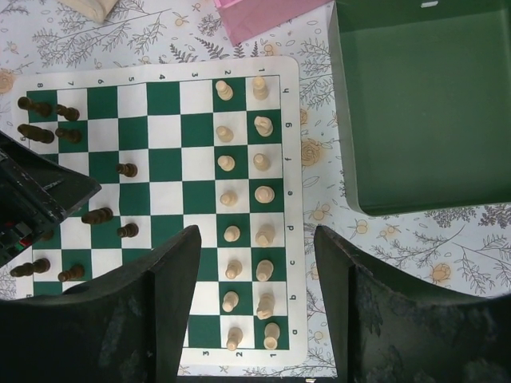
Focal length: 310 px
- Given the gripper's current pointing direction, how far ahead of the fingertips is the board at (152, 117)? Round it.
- 21 cm
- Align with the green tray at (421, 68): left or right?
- right
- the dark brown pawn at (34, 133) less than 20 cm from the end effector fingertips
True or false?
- false
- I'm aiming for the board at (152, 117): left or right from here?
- left
